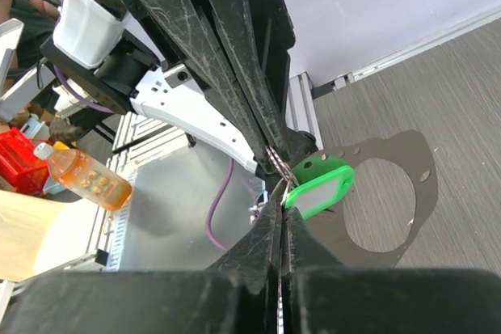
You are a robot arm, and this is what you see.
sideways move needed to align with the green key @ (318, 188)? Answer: Right 1.6 cm.
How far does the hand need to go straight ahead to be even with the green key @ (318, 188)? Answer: 1.1 cm.
